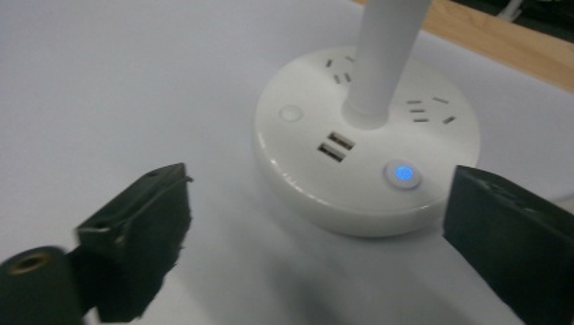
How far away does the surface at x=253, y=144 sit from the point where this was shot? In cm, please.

I'd say 15.1 cm.

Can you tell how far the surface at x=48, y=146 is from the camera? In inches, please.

About 7.1 in.

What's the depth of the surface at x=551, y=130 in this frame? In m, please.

Maybe 0.184 m.

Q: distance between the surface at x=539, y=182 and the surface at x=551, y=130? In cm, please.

Around 4.4 cm.

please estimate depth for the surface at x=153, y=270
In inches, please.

Looks like 2.7 in.

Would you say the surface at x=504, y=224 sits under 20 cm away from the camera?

yep

